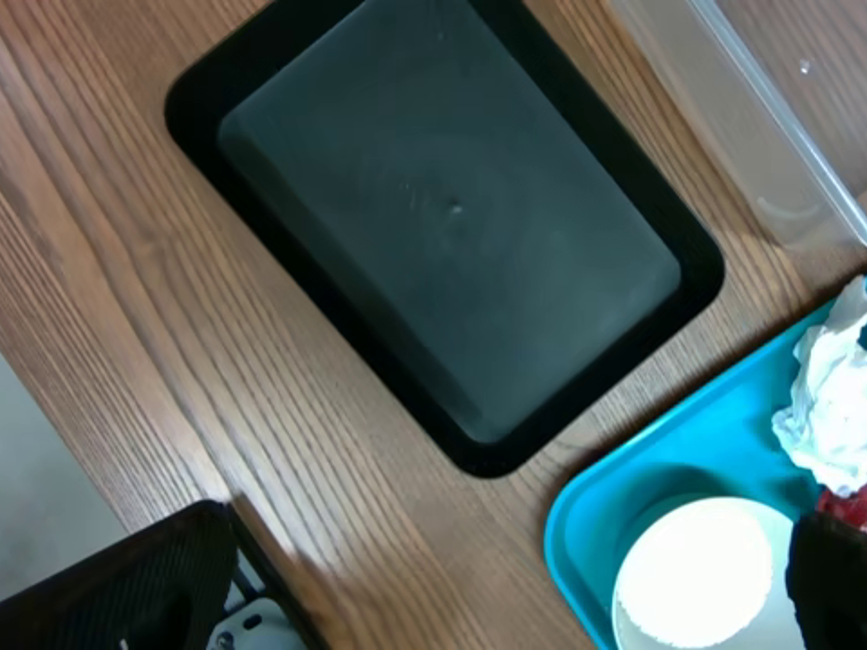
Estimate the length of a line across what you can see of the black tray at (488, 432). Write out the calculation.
Actual size ≈ 20.5 cm
Edges: (314, 301), (578, 76)
Apparent size = √((578 - 314)² + (301 - 76)²) = 347 px
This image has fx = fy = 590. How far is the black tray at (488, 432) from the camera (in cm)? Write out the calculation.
Depth = focal length · actual size / apparent size = 590 · 20.5 / 347 = 34.9 cm
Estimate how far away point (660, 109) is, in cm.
35.5
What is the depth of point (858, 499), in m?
0.340
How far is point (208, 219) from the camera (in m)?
0.340
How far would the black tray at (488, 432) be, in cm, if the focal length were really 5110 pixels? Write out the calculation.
Depth = focal length · actual size / apparent size = 5110 · 20.5 / 347 = 301.9 cm
